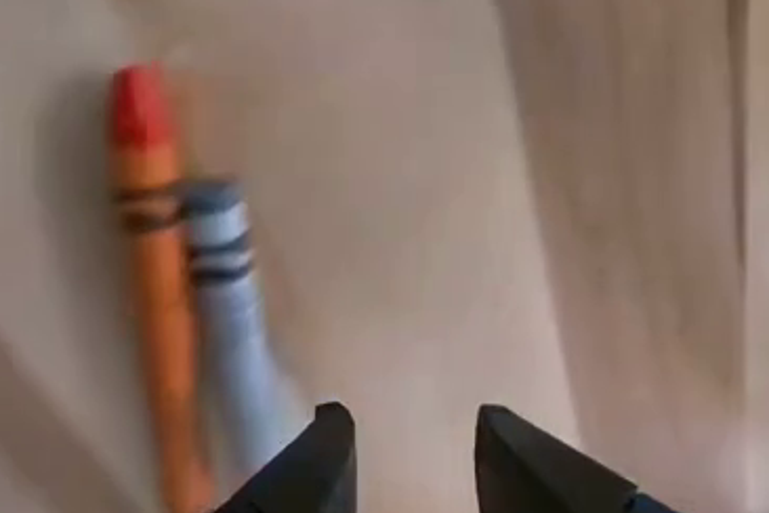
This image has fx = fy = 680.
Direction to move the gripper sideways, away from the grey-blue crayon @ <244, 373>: right.
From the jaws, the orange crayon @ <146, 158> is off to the left as seen in the photo.
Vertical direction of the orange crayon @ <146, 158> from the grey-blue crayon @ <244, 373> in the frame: up
